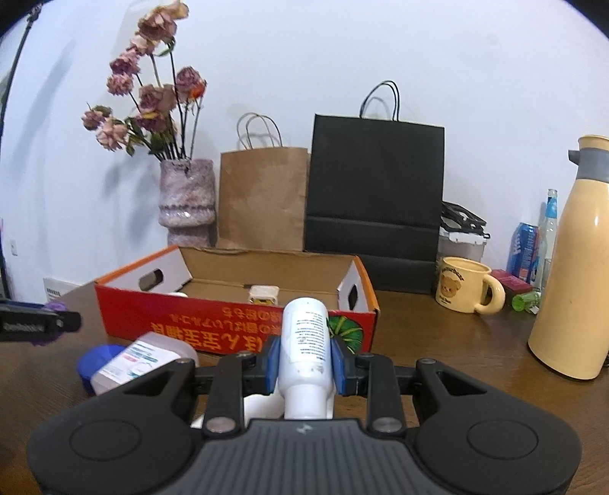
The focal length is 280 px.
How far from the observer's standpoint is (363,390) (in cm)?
9.4

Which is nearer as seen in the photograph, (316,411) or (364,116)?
(316,411)

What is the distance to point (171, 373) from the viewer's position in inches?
3.12

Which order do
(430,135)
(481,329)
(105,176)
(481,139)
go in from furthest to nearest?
(105,176), (481,139), (430,135), (481,329)

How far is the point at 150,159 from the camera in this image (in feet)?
2.15

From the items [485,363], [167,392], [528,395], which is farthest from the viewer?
[485,363]

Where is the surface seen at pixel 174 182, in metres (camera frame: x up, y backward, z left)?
(0.195, -0.530, 0.277)

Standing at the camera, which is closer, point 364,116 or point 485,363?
point 485,363

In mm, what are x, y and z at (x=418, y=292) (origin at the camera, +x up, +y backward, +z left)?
(-34, -519, -220)

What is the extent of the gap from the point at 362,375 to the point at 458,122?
0.66m

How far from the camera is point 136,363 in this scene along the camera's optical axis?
196 mm

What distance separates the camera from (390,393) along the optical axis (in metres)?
0.07

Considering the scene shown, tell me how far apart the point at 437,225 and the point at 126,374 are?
0.52 m

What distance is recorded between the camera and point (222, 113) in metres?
0.59

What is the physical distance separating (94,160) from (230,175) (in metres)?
0.55

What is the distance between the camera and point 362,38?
1.589ft

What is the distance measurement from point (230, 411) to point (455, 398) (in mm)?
58

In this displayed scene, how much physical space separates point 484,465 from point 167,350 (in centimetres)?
24.1

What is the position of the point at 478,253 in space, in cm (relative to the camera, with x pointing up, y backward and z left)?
(4.3, -49.5, -34.8)

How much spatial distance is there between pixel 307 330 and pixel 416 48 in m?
0.70

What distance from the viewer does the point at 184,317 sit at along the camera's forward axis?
0.899 feet

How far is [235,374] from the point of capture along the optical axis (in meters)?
0.08

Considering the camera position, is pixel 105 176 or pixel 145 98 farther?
pixel 105 176
